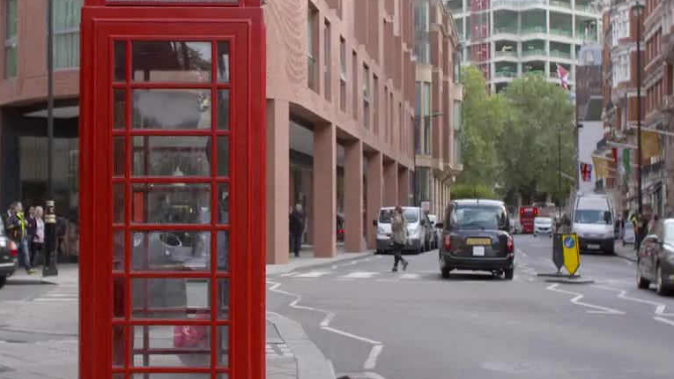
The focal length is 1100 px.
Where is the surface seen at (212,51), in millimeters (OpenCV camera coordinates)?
(-582, -645, 5127)

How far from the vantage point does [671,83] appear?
58665 mm

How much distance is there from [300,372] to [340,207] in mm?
48751

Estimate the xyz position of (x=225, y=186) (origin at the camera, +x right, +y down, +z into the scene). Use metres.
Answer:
(-0.53, -0.01, 5.14)

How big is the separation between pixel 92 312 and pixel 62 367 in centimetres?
516

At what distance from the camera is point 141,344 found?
520 centimetres

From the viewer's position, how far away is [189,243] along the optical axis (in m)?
5.14

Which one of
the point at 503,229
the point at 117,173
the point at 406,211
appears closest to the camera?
the point at 117,173

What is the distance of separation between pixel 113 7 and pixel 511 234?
69.1ft

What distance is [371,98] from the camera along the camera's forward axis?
48.7 m

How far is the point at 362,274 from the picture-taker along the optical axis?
89.3 feet

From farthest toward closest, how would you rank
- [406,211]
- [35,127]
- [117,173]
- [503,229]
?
[406,211] → [35,127] → [503,229] → [117,173]

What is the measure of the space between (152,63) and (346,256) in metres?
35.5

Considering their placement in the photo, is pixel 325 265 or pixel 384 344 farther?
pixel 325 265

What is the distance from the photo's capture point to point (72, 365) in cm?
1013

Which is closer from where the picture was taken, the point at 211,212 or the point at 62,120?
the point at 211,212

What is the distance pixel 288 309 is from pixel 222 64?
11994 mm

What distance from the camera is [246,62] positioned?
512 centimetres

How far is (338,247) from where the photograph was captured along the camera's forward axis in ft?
167

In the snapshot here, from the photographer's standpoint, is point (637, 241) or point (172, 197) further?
point (637, 241)

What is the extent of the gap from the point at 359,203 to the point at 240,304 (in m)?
38.8

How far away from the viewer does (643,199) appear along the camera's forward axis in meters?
74.4

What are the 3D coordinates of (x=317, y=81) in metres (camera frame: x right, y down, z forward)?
(-0.63, -3.47, 35.34)
